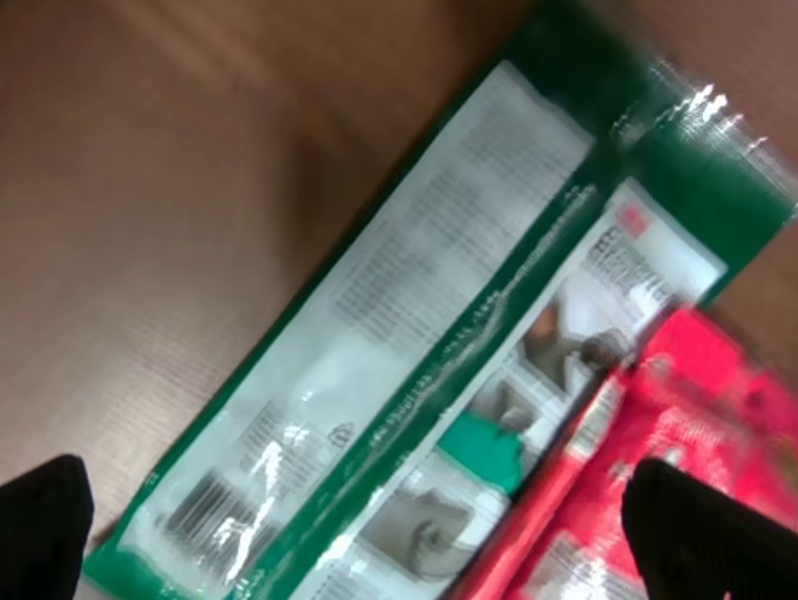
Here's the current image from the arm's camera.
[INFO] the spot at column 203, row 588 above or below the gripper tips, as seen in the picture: below
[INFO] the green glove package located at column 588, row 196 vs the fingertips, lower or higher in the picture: higher
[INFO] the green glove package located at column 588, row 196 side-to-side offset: 9.4 cm to the right
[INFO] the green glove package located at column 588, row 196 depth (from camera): 22.3 cm
